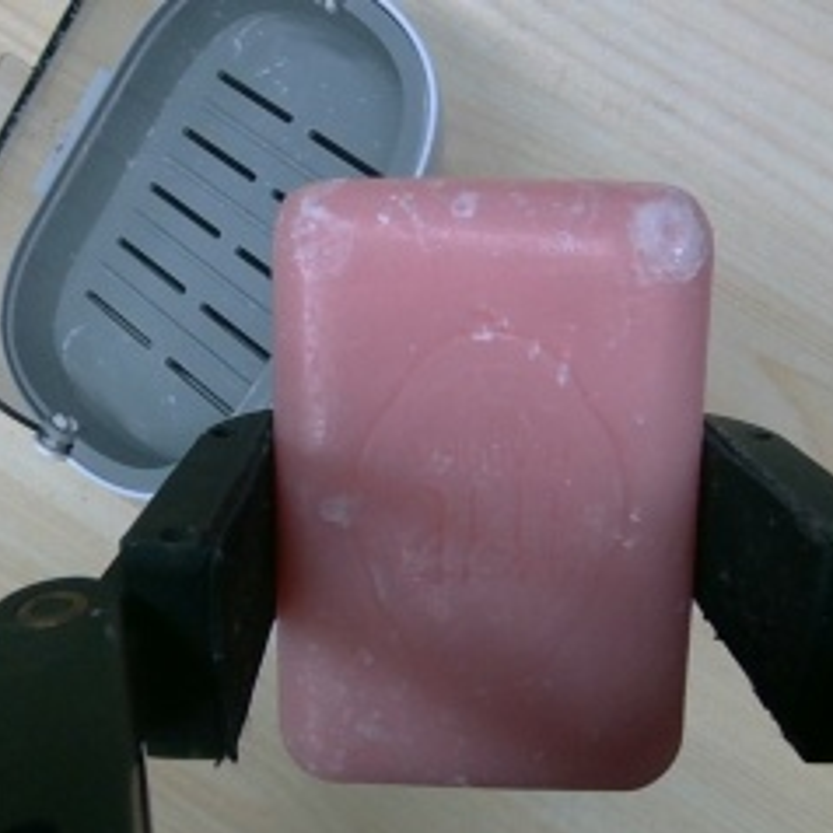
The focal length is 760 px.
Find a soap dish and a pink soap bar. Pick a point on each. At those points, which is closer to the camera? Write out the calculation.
Soap dish: pixel (190, 106), depth ≈ 19.1 cm
Pink soap bar: pixel (495, 306), depth ≈ 8.5 cm
Compare the depths: 8.5 < 19.1
Closer: pink soap bar
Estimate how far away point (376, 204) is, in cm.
8.5
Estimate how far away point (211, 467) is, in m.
0.09
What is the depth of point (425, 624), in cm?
8.9
